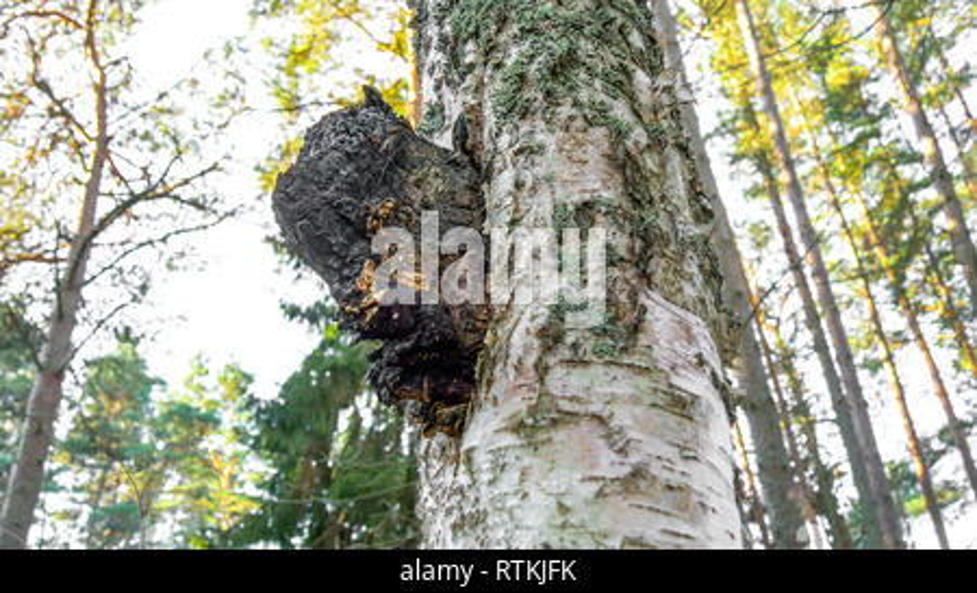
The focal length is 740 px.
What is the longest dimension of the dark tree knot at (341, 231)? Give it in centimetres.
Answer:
~31.0 centimetres.
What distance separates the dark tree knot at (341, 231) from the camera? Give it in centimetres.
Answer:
~68.9 centimetres.
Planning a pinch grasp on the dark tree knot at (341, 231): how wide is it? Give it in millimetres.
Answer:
~161 millimetres.
